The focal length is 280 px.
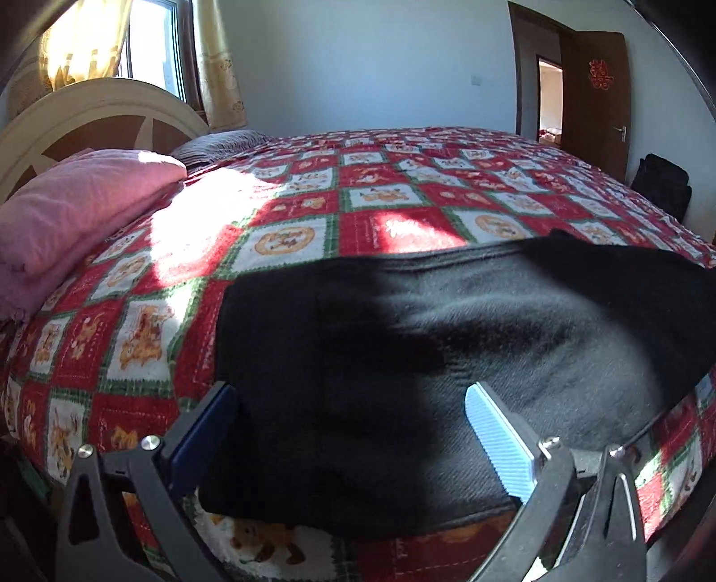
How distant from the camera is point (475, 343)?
12.1 cm

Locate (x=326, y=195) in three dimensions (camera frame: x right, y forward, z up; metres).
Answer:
(-0.028, 0.313, 0.133)

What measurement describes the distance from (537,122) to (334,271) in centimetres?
499.2

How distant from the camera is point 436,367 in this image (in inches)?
4.64

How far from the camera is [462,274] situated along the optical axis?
0.497ft

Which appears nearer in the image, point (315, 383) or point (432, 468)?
point (432, 468)

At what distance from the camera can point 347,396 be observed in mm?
108

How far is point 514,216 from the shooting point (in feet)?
0.837

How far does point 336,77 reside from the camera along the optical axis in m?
1.636

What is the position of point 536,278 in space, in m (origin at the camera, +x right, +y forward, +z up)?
(0.119, 0.145, 0.017)

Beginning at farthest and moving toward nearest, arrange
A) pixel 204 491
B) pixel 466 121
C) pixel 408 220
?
pixel 466 121, pixel 408 220, pixel 204 491

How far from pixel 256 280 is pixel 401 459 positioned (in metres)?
0.118

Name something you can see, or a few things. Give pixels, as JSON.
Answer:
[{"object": "dark bag", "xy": [662, 183]}, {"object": "cream headboard", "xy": [90, 112]}, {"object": "pink pillow", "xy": [75, 210]}, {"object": "brown door", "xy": [595, 98]}]

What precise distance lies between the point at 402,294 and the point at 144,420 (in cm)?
16.7

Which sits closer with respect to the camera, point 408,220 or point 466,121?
point 408,220

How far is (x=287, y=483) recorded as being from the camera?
0.275 feet

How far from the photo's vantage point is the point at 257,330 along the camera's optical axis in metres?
0.127

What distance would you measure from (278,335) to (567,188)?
55.8cm
